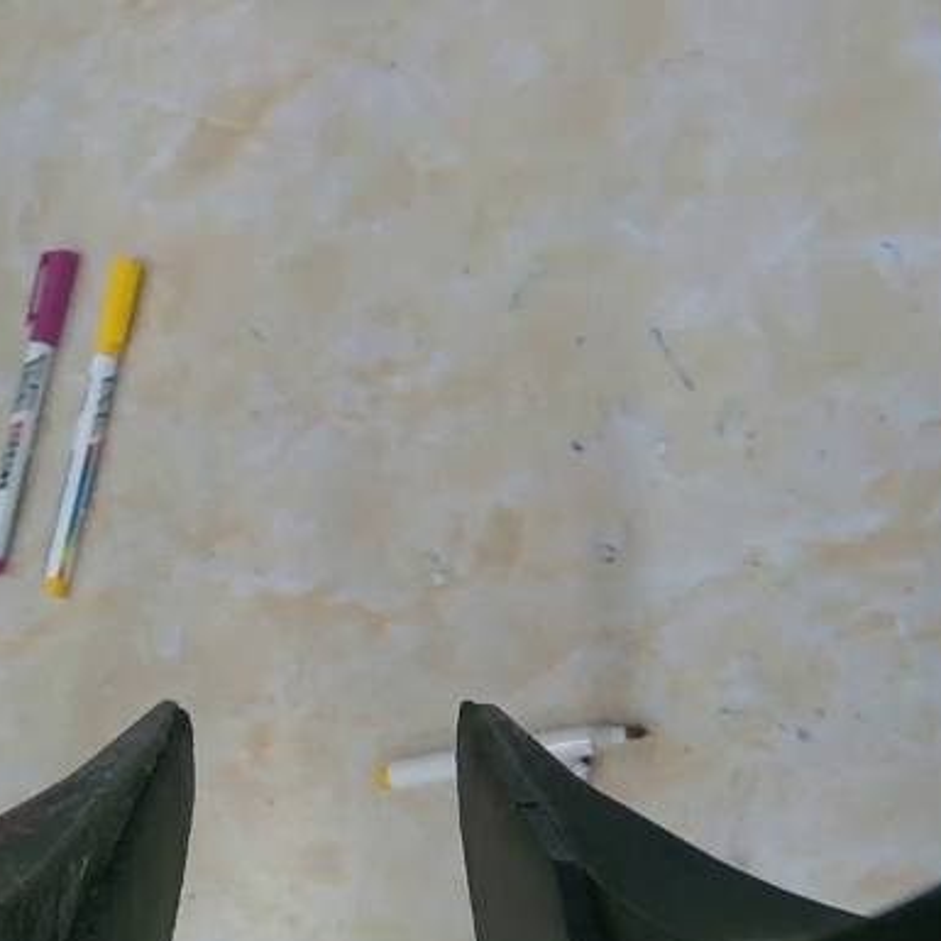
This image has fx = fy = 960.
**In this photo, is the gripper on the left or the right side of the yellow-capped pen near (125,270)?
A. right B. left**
A

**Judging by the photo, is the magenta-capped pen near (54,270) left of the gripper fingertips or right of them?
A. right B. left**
B

